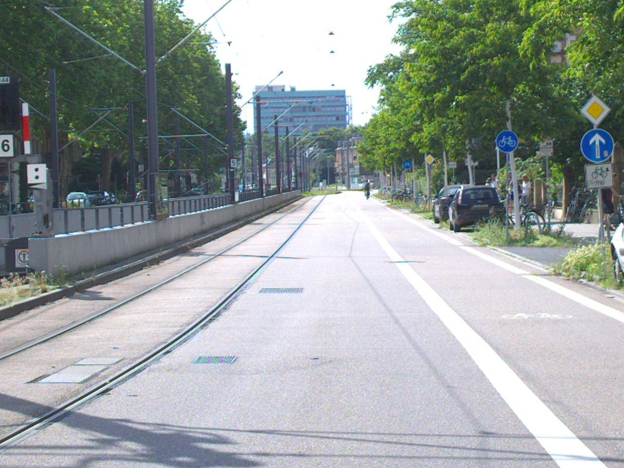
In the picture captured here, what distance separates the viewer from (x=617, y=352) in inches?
637

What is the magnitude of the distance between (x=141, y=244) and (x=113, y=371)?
2375 centimetres

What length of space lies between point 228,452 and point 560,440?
2.03 meters

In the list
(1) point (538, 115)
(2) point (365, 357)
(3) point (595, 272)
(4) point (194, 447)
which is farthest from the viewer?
(1) point (538, 115)

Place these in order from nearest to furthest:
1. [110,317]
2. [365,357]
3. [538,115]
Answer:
[365,357], [110,317], [538,115]

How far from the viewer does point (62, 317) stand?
21352mm

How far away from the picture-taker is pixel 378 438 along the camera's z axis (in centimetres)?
1069

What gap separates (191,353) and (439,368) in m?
2.55

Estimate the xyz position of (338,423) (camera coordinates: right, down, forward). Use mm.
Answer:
(172, 1199, 11332)

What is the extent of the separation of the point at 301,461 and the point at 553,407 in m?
2.83

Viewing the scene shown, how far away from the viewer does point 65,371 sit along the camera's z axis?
14839 mm

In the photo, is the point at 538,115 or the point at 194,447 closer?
the point at 194,447

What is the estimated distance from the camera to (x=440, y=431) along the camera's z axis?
1097 centimetres

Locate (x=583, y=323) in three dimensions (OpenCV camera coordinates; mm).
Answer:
(3034, 992, 19801)

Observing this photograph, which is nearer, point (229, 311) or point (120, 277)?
point (229, 311)

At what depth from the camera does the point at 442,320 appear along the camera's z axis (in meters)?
20.2

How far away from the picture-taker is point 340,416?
11.8m

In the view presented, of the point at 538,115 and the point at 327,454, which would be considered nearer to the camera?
the point at 327,454

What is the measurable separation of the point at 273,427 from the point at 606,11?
19770 mm

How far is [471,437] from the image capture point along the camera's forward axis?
1075 centimetres

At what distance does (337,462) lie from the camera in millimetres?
9782

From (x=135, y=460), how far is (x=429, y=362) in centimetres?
586

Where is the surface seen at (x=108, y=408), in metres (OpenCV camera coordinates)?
(-1.41, 1.20, 12.30)
